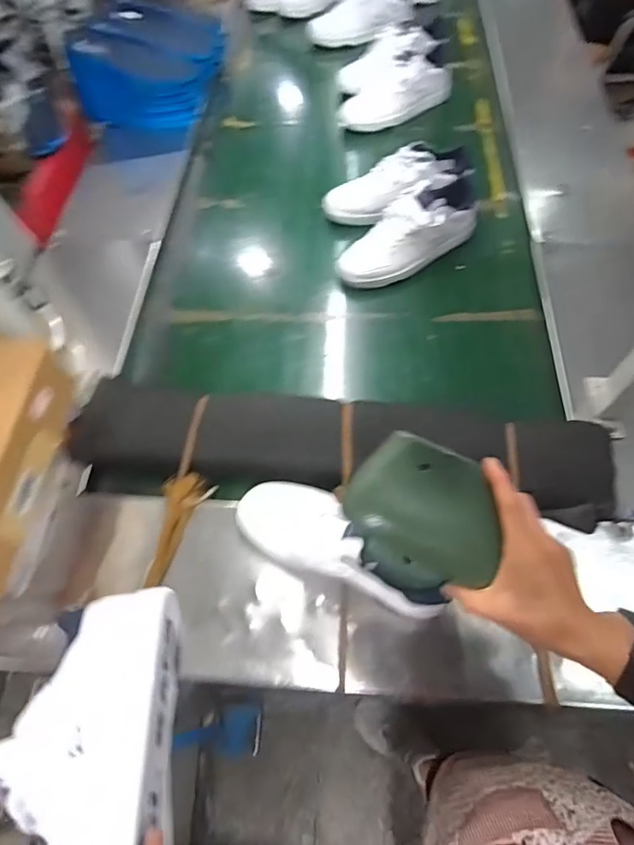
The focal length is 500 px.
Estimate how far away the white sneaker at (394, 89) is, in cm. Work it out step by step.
Opposite edges: (339, 125), (448, 70)
Actual size across the view ≈ 30.3 cm
Size in the image = √((448 - 339)² + (125 - 70)²) = 122 px
Distance from the camera = focal length × actual size / size in the image = 500 × 30.3 / 122 = 124.2 cm
